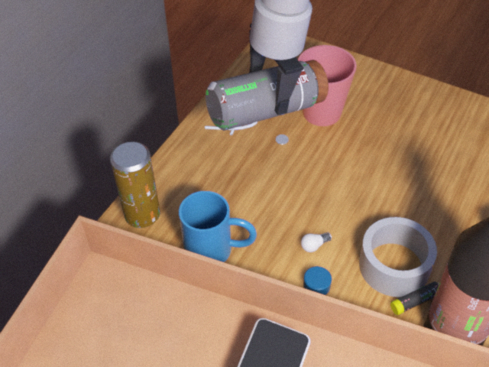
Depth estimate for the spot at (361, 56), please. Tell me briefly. Looks like 49.0 in.
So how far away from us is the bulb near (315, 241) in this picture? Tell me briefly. Approximately 38.0 in.
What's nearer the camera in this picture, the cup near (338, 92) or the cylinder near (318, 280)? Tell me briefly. It's the cylinder.
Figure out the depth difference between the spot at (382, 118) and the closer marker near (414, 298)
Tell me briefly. 9.2 in farther.
